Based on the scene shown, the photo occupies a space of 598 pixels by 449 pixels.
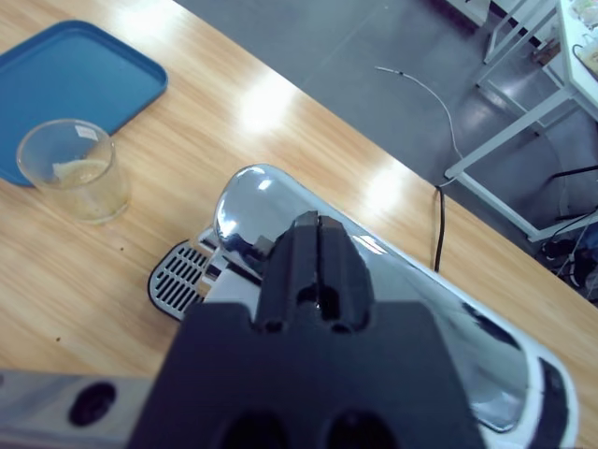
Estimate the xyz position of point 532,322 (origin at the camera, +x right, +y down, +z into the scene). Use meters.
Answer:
(0.376, 0.141, 0.458)

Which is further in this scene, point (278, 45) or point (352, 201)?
point (278, 45)

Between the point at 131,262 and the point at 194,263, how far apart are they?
2.65 inches

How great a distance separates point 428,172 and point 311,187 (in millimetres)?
1479

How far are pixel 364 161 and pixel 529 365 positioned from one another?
1.239 ft

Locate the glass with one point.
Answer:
(76, 170)

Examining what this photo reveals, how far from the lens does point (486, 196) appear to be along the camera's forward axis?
1.691m

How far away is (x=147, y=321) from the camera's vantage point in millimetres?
274

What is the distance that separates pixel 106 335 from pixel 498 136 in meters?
1.733

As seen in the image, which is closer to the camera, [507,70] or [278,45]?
[278,45]

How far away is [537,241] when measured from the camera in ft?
5.673

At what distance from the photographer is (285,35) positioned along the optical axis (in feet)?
5.453

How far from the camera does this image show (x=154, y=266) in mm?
294

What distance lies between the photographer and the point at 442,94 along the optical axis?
2.026 m

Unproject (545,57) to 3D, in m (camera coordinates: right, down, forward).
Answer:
(2.571, -1.941, 2.886)

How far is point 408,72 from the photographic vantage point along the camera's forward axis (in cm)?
197.7

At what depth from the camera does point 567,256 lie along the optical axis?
168.6 centimetres

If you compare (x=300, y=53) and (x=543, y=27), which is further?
(x=543, y=27)
